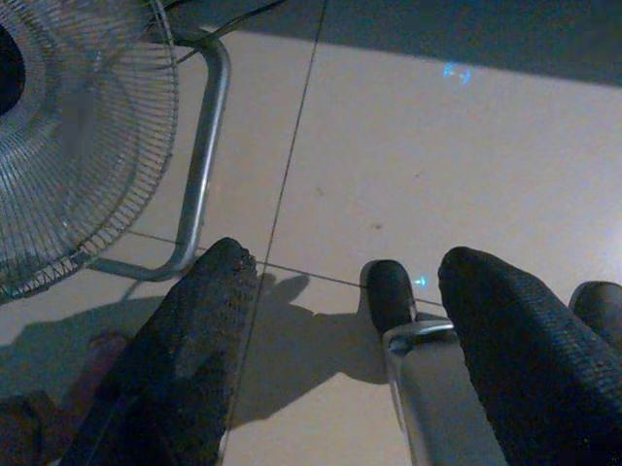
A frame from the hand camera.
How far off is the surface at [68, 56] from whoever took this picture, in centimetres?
40.3 centimetres.
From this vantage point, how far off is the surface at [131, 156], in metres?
0.456 metres.
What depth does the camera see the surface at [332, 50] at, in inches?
25.4 inches.
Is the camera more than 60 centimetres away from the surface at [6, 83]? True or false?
False.
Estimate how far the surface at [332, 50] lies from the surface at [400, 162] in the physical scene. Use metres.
0.218 metres.
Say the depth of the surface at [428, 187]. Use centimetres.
61.9 centimetres.
